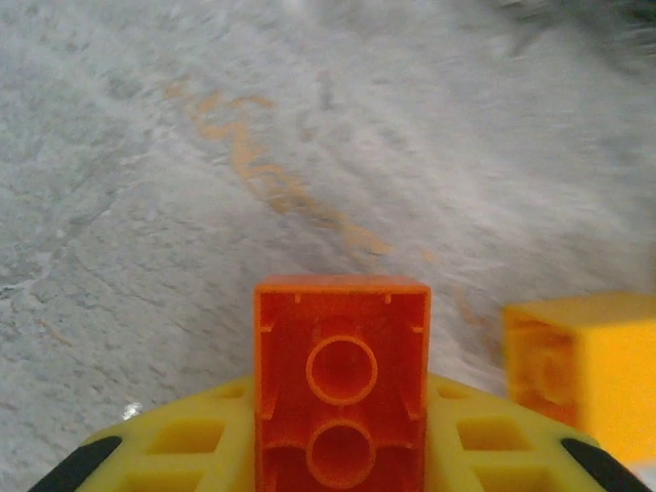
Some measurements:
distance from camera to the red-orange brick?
around 7.3 cm
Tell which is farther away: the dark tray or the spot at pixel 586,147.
no dark tray in this image
